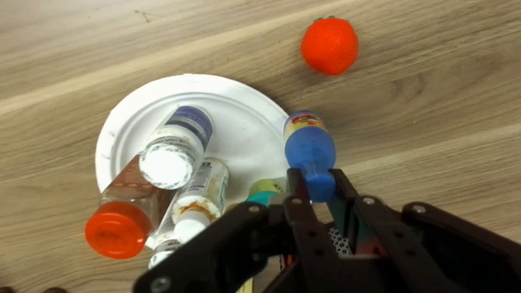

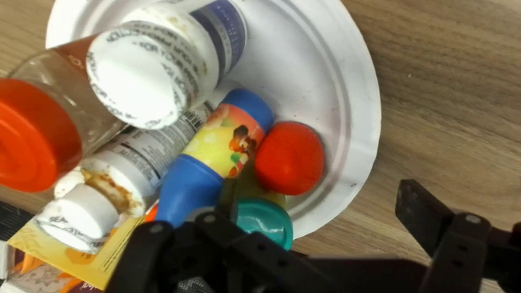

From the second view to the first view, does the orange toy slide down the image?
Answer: no
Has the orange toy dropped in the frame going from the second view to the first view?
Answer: no
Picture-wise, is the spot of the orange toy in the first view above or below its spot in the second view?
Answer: above
